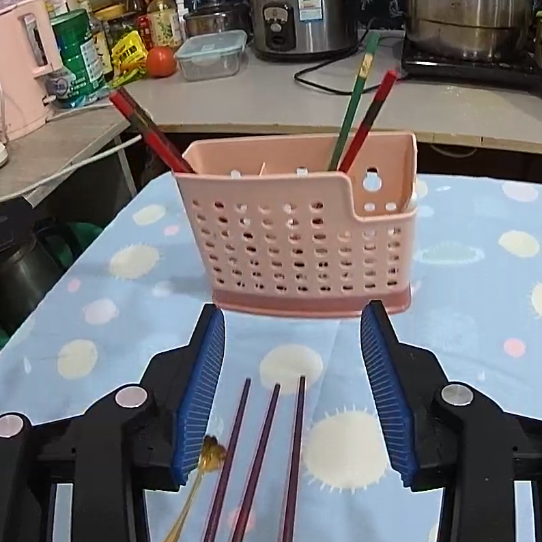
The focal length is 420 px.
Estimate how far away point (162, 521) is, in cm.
22.4
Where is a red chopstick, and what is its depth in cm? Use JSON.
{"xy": [246, 506], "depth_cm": 23.3}
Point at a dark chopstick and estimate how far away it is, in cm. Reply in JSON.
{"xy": [230, 450], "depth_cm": 27.0}
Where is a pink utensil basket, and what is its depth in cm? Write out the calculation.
Position in the image: (295, 237)
Edge pixels: (193, 230), (415, 223)
Span in the image = sqrt((415 - 193)**2 + (230 - 223)**2) = 222 px
True span ~ 17.8 cm
Depth = focal length * true span / span in the image = 420 * 17.8 / 222 = 33.7 cm
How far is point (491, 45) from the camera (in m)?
0.678
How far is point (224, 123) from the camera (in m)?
0.662
